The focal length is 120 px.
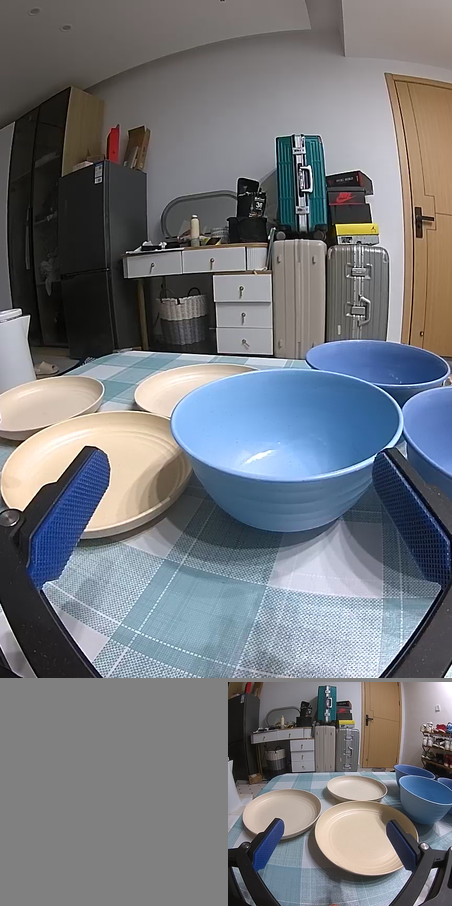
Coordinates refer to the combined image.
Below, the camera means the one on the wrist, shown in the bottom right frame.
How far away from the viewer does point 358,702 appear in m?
2.133

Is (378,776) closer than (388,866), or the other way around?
(388,866)

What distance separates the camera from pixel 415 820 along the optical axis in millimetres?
259

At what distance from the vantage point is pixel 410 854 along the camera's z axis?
0.064 m

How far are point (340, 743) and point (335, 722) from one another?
0.418 meters

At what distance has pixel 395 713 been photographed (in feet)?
7.840

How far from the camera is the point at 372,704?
2229 mm

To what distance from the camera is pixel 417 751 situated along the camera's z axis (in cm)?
229.8

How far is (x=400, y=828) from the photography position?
0.282 feet

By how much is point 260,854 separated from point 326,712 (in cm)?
223.1

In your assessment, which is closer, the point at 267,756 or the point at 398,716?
the point at 267,756

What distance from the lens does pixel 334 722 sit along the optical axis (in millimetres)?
1890

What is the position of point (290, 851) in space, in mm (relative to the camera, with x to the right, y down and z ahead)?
(-97, 118, 209)

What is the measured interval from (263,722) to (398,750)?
342.0 centimetres

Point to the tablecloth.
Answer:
(318, 882)

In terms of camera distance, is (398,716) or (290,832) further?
(398,716)

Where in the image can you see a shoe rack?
(441, 747)

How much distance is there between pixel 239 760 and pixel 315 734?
5.040 feet

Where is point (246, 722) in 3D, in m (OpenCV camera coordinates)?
(-1.655, -1.245, 1.401)
